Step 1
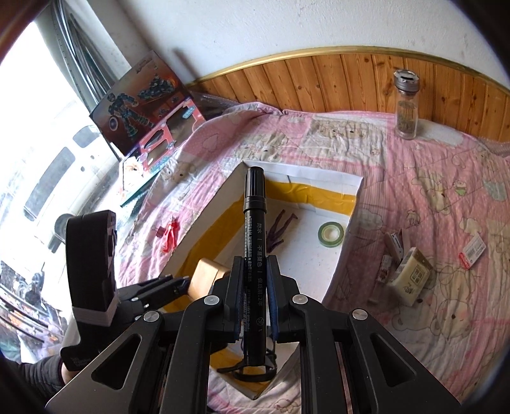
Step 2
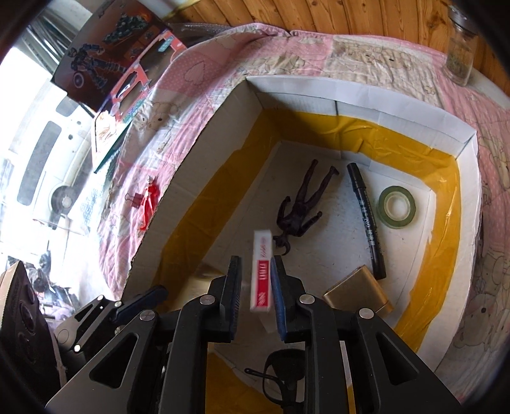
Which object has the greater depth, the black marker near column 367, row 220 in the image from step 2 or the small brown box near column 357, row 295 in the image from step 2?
the black marker
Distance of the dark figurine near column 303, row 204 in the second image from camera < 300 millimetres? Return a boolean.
true
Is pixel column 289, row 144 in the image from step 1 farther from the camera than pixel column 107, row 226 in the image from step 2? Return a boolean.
true
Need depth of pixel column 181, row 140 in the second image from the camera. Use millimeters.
380 millimetres
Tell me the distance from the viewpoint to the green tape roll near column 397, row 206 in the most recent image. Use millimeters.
174 millimetres
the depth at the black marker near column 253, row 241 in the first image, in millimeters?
120 millimetres
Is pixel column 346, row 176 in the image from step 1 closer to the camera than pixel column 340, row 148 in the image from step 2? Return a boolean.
false
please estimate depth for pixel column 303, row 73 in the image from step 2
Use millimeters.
304 millimetres
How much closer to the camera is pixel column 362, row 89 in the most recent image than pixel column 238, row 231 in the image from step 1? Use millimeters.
290 millimetres
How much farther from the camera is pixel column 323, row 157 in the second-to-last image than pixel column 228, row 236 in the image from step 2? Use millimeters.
213 millimetres
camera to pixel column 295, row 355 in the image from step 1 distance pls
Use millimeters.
155 millimetres
